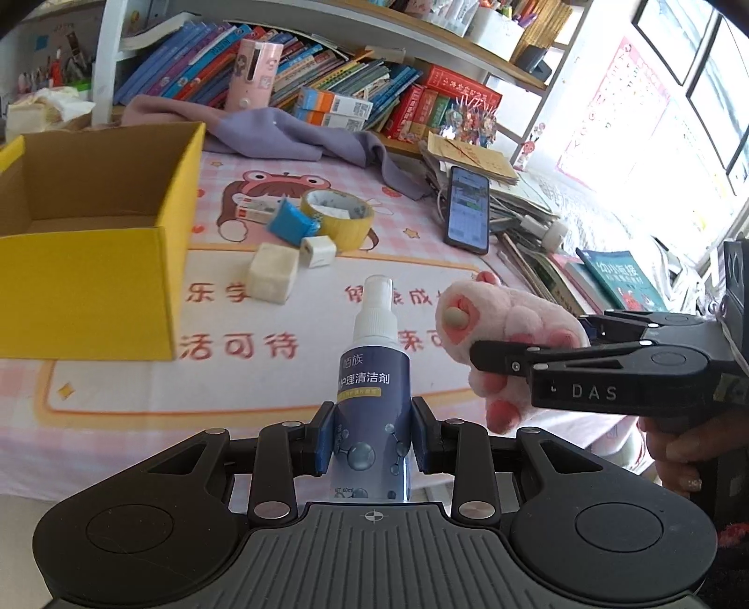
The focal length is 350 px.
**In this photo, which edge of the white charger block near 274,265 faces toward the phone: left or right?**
Right

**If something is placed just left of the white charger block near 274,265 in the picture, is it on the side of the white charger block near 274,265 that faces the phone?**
No

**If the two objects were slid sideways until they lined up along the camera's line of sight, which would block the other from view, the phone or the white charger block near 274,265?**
The white charger block

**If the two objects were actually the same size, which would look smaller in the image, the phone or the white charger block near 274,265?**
The phone

